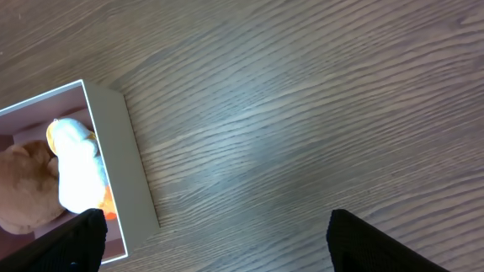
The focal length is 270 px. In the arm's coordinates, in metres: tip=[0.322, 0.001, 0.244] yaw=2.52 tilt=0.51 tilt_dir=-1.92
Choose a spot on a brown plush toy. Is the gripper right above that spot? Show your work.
Brown plush toy: pixel (18, 172)
Spot straight below the gripper: (243, 165)
Gap right in the image ≈ -0.258 m
Gap up in the image ≈ -0.006 m
Image right, in the arm's axes = (cos(yaw), sin(yaw)) = (cos(2.52), sin(2.52)) = (-0.813, 0.582)
Image up, in the arm's axes = (-sin(yaw), cos(yaw)) = (-0.582, -0.813)
Move = gap right · image right + gap up · image up = -0.258 · (-0.813, 0.582) + (-0.006) · (-0.582, -0.813) = (0.213, -0.145) m
Goal = tip + move = (0.322, 0.001) + (0.213, -0.145) = (0.535, -0.144) m
Distance to move = √(0.213² + (-0.145)²) = 0.258 m
Lined up (within 0.02 m)? 0.258 ≥ 0.02, so no
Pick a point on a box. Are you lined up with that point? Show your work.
Box: pixel (58, 106)
Spot straight below the gripper: (243, 165)
Gap right in the image ≈ -0.233 m
Gap up in the image ≈ 0.074 m
Image right, in the arm's axes = (cos(yaw), sin(yaw)) = (cos(2.52), sin(2.52)) = (-0.813, 0.582)
Image up, in the arm's axes = (-sin(yaw), cos(yaw)) = (-0.582, -0.813)
Move = gap right · image right + gap up · image up = -0.233 · (-0.813, 0.582) + 0.074 · (-0.582, -0.813) = (0.146, -0.196) m
Goal = tip + move = (0.322, 0.001) + (0.146, -0.196) = (0.468, -0.195) m
Distance to move = √(0.146² + (-0.196)²) = 0.244 m
Lined up (within 0.02 m)? 0.244 ≥ 0.02, so no
